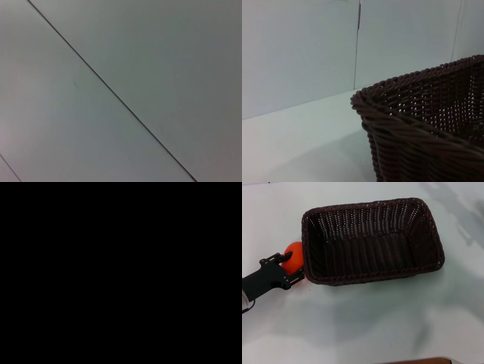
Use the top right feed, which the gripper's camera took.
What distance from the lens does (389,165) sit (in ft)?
0.809

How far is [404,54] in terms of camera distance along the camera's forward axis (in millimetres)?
652

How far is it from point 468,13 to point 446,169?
65.9 centimetres

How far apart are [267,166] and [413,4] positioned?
0.431 meters

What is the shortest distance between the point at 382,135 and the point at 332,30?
30.0 cm

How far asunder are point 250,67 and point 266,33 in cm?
5.1

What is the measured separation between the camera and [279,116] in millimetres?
451

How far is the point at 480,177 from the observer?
19.4 cm

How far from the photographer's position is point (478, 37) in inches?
33.72

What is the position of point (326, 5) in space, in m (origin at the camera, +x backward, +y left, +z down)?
(-0.472, 0.056, -0.129)

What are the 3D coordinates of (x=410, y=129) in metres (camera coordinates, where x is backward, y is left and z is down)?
(-0.213, -0.032, 0.026)

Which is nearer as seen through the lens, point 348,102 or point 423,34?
point 348,102

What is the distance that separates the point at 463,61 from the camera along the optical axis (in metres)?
0.406

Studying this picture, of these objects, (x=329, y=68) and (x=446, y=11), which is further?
(x=446, y=11)

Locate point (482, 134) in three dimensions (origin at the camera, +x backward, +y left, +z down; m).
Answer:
(-0.429, -0.159, 0.058)

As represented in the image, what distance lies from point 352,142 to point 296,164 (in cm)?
8.5

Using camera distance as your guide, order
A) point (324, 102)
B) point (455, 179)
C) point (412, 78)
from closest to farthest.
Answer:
point (455, 179) < point (412, 78) < point (324, 102)

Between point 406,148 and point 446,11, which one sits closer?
point 406,148

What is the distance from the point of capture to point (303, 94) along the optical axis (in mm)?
491

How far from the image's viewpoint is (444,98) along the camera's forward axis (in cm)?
37.2

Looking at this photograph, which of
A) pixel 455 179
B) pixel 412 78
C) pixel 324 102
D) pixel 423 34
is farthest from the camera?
pixel 423 34

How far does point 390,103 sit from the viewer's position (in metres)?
0.290

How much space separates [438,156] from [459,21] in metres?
0.624
